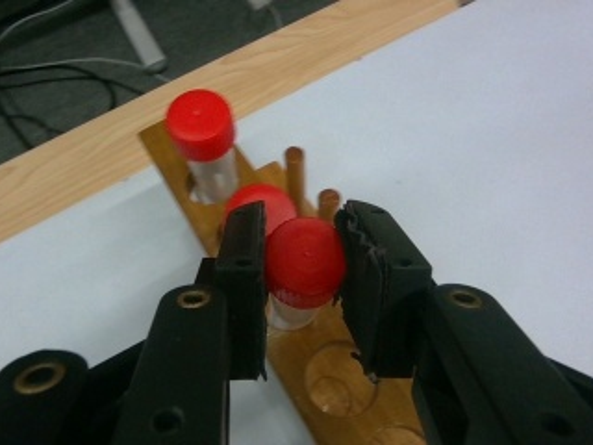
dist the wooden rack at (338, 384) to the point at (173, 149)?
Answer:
11.7cm
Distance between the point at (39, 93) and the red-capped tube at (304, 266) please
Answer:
151.8cm
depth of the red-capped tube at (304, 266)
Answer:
8.2cm
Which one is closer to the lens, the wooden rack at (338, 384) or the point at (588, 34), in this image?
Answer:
The wooden rack at (338, 384)
